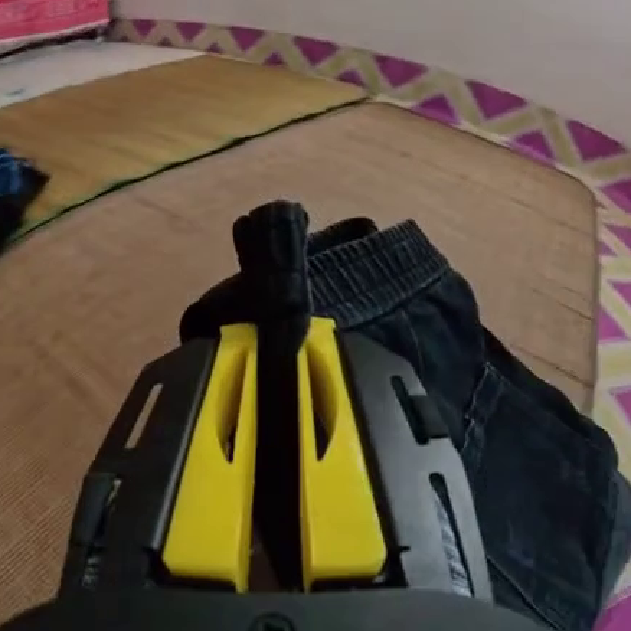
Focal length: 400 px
Prompt: Depth of point (x=424, y=55) from the viewer? Tell me briefly.
Response: Looks like 54.0 inches.

Prompt: Work out how far point (x=140, y=347) is from the camera's viewpoint. Tell me briefly.
Response: Roughly 17.8 inches.

Prompt: Find out if point (x=474, y=107) is farther than 40 inches from the camera
Response: yes

Prompt: Okay, how far behind point (x=502, y=313) does point (x=337, y=179) sit? Tell me briefly.
Response: Close to 9.4 inches.

Prompt: Which sits further from the lens, point (x=13, y=608) or point (x=62, y=98)? Answer in a sentence.
Response: That's point (x=62, y=98).

